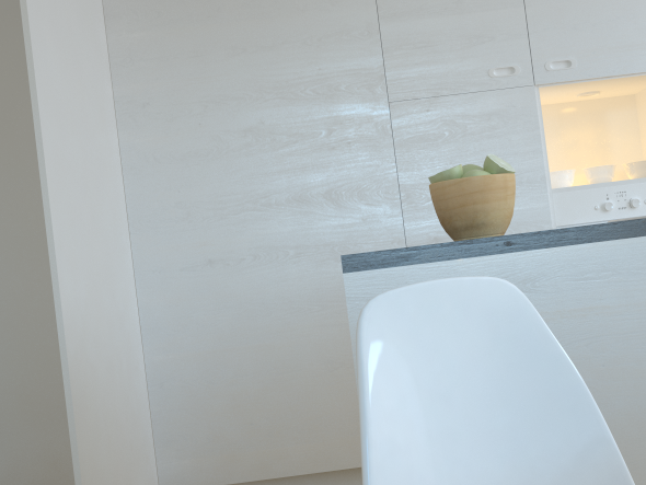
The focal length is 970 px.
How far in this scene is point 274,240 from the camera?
3.94m

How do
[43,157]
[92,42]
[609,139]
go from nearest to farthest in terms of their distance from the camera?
1. [43,157]
2. [92,42]
3. [609,139]

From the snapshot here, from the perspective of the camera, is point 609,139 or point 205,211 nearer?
point 205,211

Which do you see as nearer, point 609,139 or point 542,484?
point 542,484

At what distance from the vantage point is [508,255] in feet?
6.92

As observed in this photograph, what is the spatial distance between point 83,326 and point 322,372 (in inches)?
42.7

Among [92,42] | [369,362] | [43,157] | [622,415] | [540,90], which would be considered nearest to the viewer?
[369,362]

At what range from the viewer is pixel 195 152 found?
3.95 meters

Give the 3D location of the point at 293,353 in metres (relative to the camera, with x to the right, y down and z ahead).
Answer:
(-0.11, 0.44, 3.93)

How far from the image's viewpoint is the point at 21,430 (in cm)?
458

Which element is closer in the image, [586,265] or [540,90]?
[586,265]

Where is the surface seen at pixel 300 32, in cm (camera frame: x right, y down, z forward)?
(-9, -85, 394)

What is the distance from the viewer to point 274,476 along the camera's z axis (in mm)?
3924

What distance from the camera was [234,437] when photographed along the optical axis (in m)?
3.93

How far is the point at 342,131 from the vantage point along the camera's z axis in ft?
12.9

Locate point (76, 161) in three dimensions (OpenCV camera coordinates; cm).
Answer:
(-83, -27, 334)

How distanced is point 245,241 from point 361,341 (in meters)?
2.79

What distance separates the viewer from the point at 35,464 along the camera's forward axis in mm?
4578

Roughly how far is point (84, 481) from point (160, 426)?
3.06 feet

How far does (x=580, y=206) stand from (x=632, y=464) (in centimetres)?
196

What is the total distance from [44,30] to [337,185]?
1300 mm

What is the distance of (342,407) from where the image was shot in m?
3.92

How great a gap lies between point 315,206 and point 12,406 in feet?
5.85
